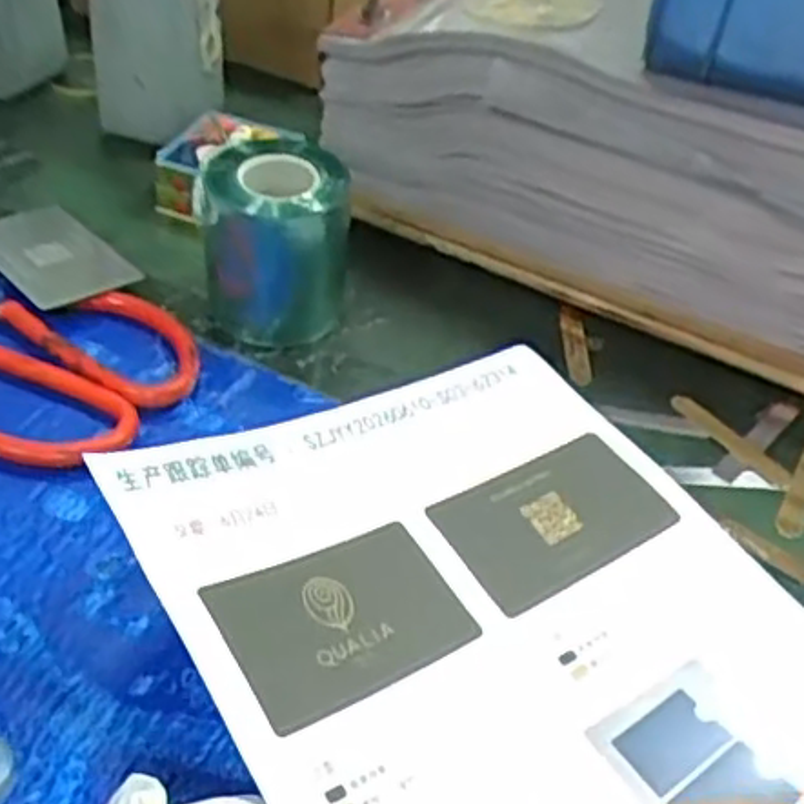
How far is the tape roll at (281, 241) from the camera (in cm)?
44.0
